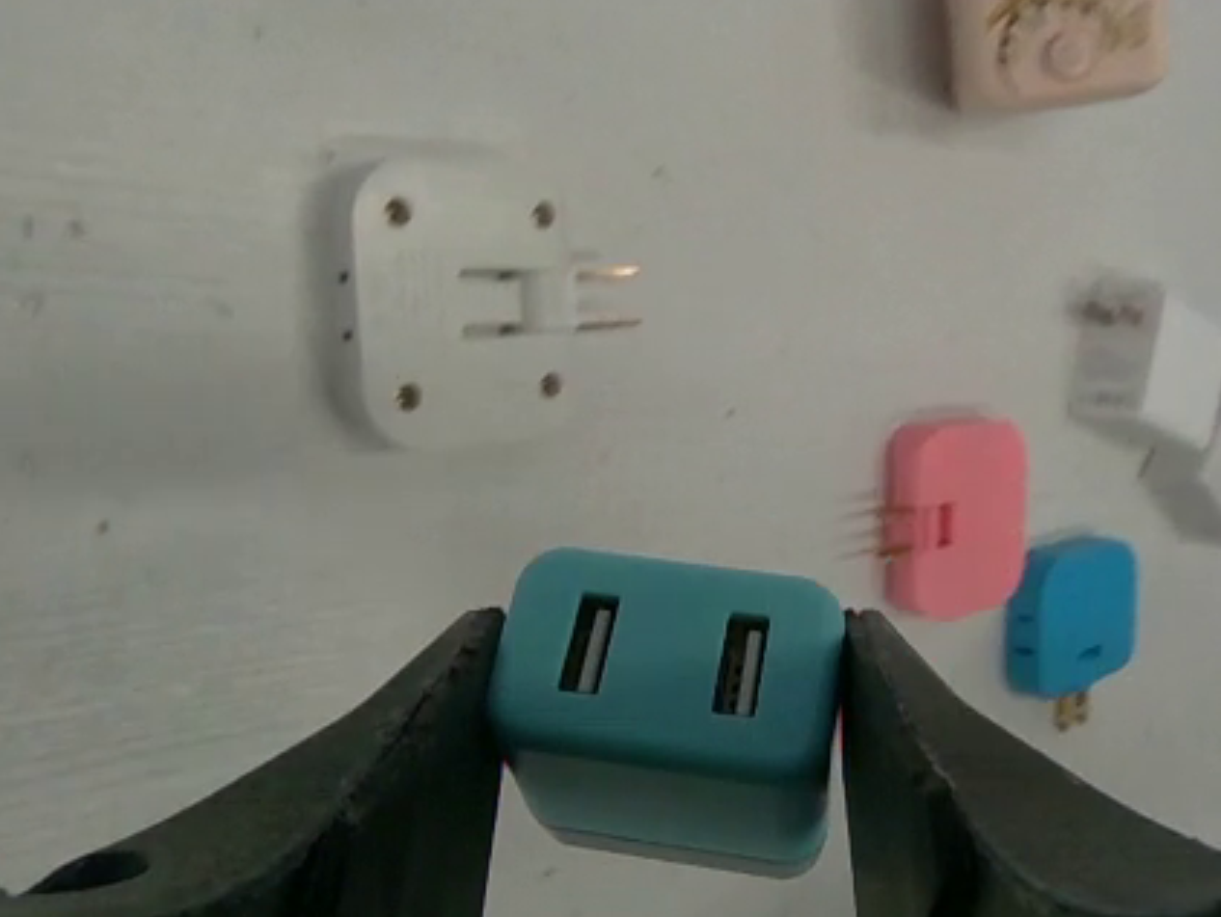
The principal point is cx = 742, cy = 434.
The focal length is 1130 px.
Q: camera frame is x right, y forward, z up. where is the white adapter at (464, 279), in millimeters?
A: [-62, 251, 35]
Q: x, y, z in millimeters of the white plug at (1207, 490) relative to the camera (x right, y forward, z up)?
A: [189, 457, -23]
